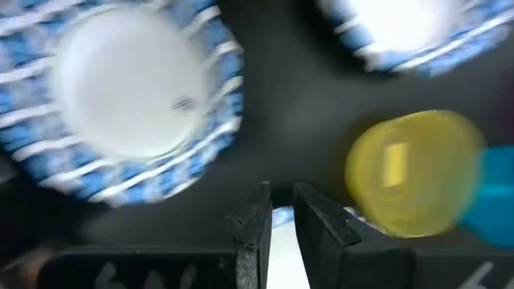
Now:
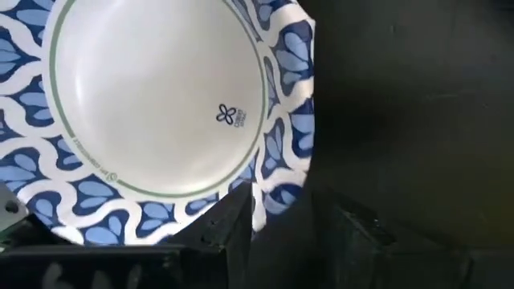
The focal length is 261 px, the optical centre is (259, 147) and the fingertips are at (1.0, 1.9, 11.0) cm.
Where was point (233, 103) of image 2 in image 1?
[186, 94]
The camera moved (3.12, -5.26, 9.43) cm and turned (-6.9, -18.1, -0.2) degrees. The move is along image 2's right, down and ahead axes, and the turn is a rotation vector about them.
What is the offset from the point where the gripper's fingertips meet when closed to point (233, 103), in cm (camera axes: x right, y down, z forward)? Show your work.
Same point in image 1: (186, 94)
Lens distortion: small
Corrected for the turn = (186, 94) rotated by (6.9, 18.1, 0.2) degrees = (270, 63)
Shift in y = 63 - 103 = -40 px
Pixels from centre = 63 - 147 = -84 px
Depth = (focal length × move down - pixels from centre × move ahead) / shift = (261 × (-5.26) - (-84) × 9.43) / (-40) = (-1372.86 - (-792.12)) / (-40) = -580.74 / (-40) = 14.5 cm
Right of the camera = (x - centre x) × depth / focal length = (233 - 259) × 14.5 / 261 = -1.4 cm
Down from the camera = (y - centre y) × depth / focal length = (103 - 147) × 14.5 / 261 = -2.4 cm
Offset = (right, down, depth) - fingertips = (-1.4, -2.4, 14.5) - (1.0, 1.9, 11.0) = (-2.4, -4.3, 3.5) cm
Is that point where the fingertips would close? no
